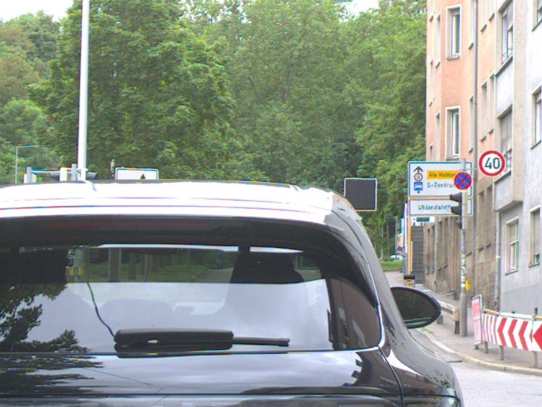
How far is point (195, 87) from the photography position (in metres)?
64.3

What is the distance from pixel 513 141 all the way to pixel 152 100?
11.8m

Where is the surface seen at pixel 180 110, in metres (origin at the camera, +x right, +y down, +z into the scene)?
(-2.62, -2.65, 61.21)

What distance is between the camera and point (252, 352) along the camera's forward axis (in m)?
5.25

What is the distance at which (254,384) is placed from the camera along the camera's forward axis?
5.30 metres

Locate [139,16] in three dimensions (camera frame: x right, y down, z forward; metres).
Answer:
(-3.83, -5.36, 61.88)

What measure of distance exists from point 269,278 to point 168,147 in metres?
58.9

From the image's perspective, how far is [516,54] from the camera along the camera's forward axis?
54.2 m

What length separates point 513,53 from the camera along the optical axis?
54.1 metres

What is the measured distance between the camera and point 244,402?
17.0 feet

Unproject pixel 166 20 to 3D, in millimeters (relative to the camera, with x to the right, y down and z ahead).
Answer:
(-3060, -5310, 62579)

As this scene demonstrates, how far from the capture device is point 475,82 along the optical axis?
213 feet

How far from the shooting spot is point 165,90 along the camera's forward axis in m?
61.8

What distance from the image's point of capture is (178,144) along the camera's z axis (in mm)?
64677
